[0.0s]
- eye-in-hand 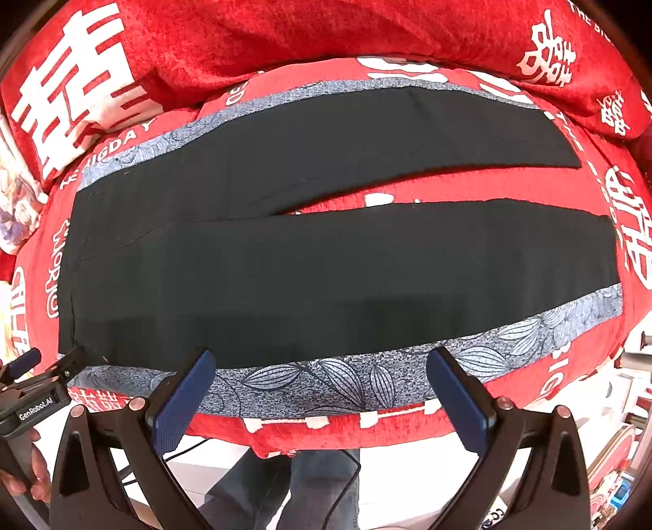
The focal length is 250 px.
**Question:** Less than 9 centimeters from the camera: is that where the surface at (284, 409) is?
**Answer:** No.

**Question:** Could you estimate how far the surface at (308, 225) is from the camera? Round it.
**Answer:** 20 centimeters.

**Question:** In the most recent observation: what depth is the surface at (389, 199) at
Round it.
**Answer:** 21 centimeters.

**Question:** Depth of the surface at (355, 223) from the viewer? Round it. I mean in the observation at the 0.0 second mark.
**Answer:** 20 centimeters.

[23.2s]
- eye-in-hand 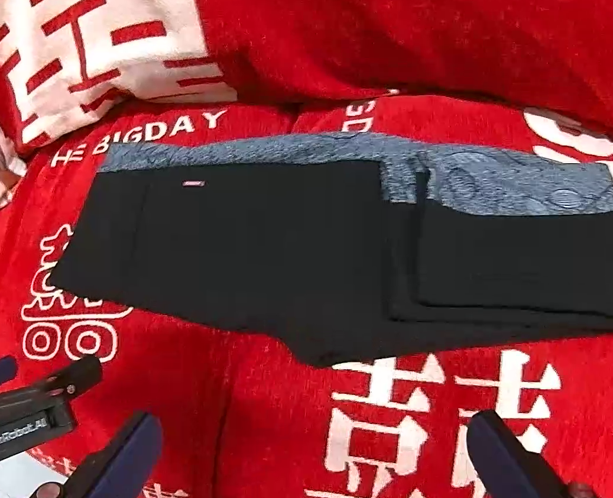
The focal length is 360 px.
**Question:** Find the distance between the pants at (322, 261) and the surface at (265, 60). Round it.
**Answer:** 22 centimeters.

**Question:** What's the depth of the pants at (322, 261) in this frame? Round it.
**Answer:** 30 centimeters.

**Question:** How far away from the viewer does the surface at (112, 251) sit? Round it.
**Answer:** 34 centimeters.

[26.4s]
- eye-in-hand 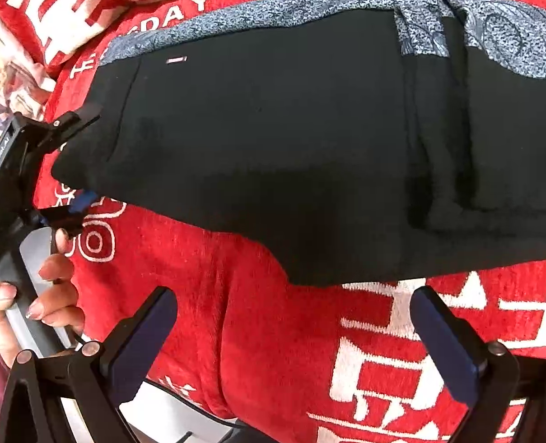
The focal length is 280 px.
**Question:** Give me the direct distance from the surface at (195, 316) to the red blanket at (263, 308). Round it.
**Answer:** 8 centimeters.

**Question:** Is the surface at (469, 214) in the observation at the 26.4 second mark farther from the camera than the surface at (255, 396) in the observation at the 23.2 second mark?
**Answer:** No.

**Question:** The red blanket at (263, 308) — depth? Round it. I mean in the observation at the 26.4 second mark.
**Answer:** 19 centimeters.

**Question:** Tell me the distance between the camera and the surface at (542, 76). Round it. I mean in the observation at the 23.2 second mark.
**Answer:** 27 centimeters.

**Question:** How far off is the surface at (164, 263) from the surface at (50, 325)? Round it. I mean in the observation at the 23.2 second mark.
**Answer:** 19 centimeters.

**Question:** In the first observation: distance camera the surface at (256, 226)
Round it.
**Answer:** 21 centimeters.

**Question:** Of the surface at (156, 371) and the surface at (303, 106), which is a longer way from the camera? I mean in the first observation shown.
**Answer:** The surface at (303, 106).

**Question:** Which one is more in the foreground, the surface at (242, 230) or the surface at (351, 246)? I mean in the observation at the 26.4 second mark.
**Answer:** The surface at (351, 246).

